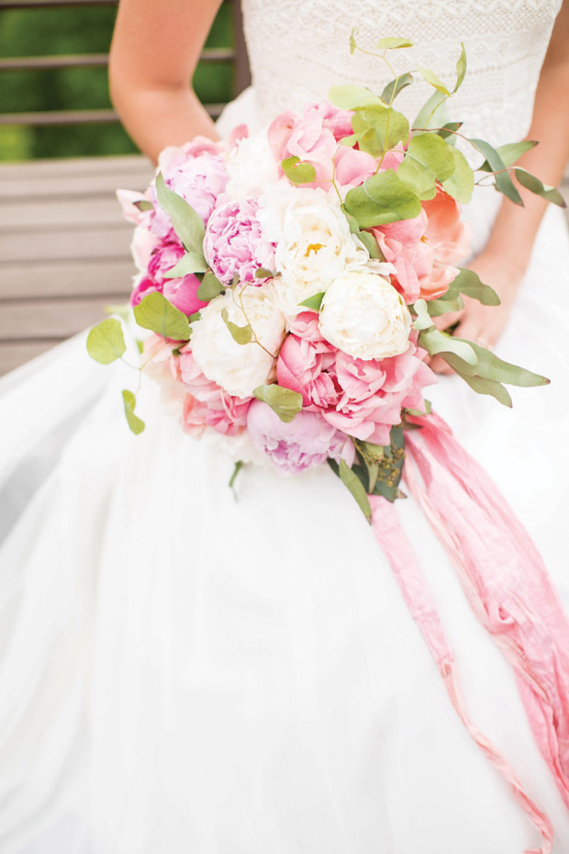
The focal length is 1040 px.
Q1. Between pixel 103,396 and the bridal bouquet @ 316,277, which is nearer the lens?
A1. The bridal bouquet @ 316,277.

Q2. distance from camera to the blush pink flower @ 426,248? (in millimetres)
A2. 814 mm.

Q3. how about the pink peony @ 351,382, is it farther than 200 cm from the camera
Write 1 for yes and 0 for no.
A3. 0

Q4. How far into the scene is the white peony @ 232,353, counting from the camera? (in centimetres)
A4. 79.9 cm.

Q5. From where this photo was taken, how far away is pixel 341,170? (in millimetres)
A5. 796 mm.

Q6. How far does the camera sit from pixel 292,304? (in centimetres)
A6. 79.0 cm.

